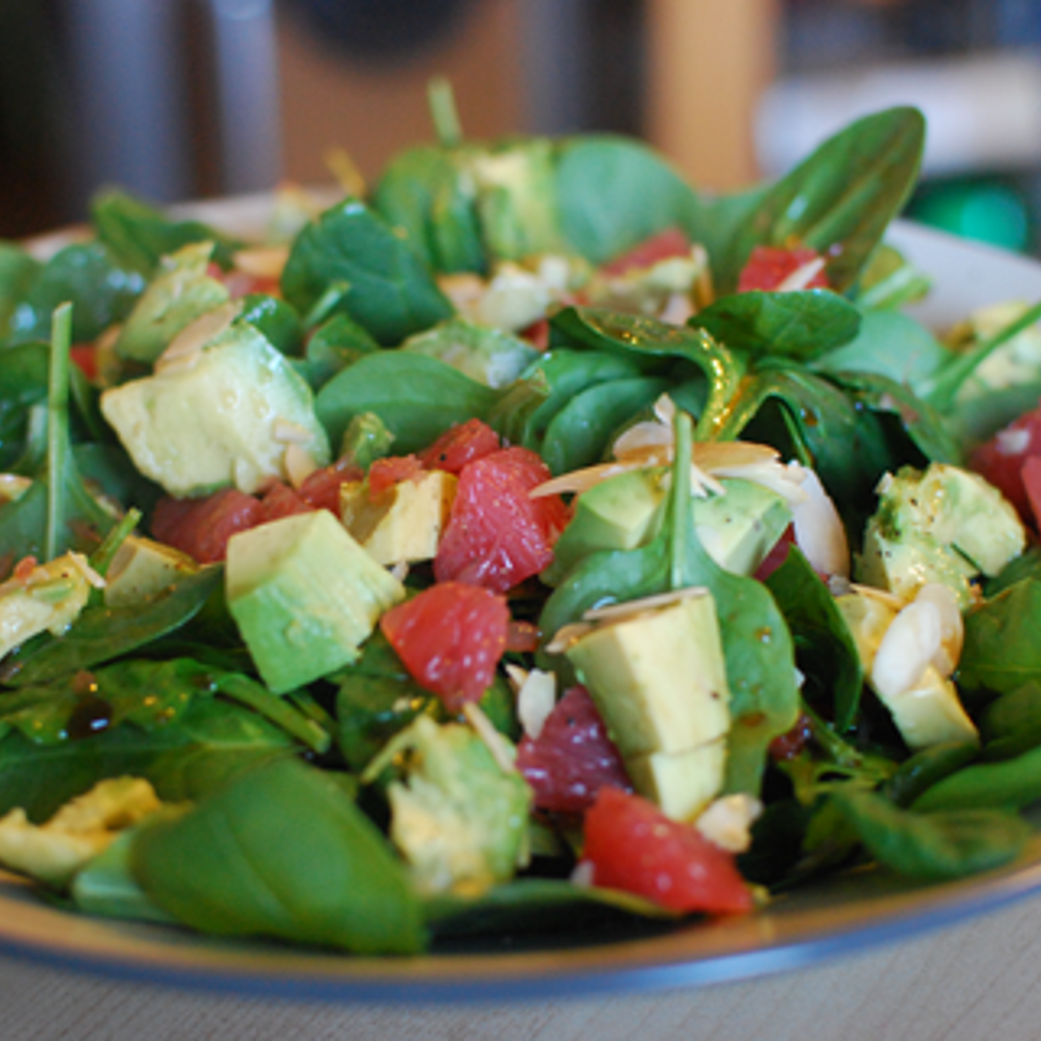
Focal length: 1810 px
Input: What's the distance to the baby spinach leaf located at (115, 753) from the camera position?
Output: 243 mm
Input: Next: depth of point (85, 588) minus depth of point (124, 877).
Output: 43 mm
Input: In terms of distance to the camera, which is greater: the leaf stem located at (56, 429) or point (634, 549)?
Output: the leaf stem located at (56, 429)
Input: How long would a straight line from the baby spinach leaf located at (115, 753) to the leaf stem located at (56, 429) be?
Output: 67 mm
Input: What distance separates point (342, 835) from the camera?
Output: 209 mm
